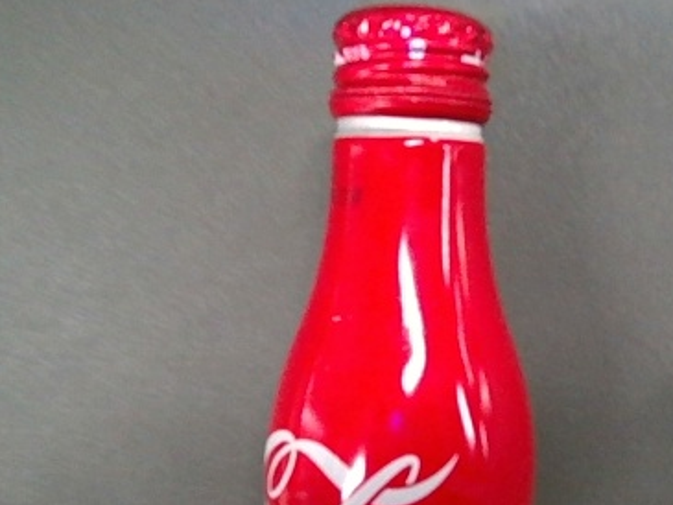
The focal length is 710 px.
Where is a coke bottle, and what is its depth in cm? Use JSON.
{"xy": [401, 441], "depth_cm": 11.3}
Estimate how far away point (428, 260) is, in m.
0.116
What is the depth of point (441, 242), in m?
0.116
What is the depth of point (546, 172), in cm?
16.1
